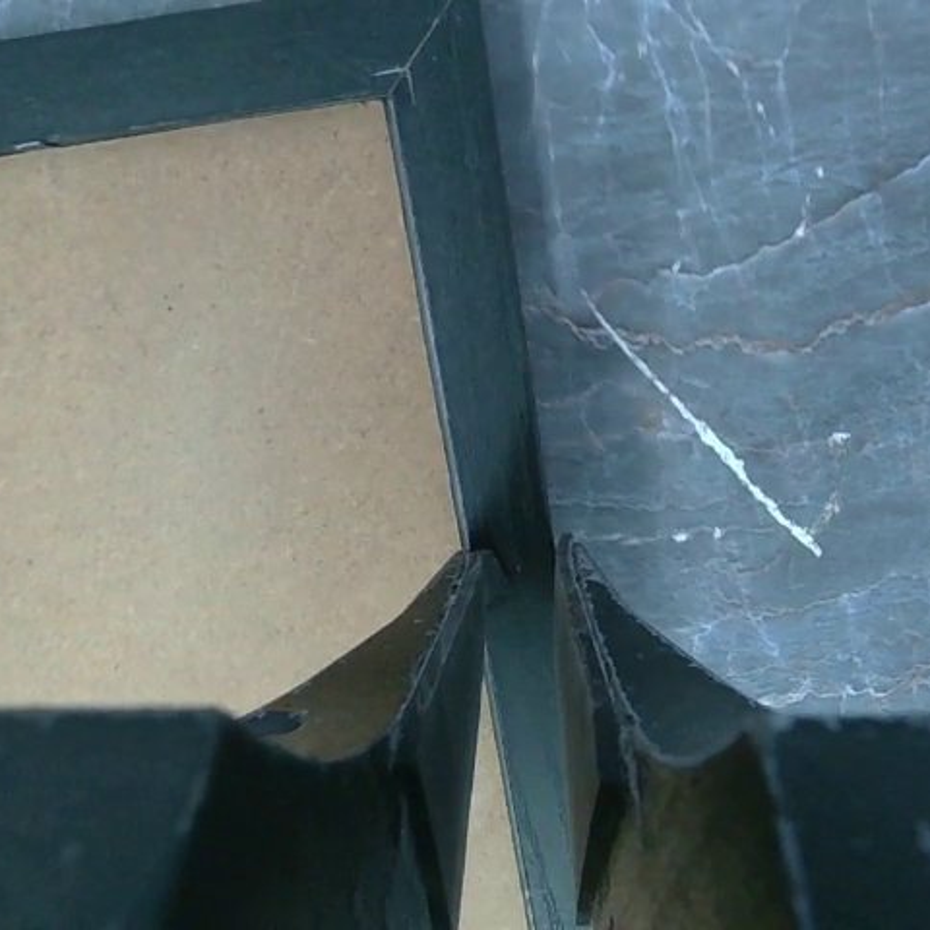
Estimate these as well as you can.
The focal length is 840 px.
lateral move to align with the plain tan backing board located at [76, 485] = 78 mm to the left
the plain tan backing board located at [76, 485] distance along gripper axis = 10 mm
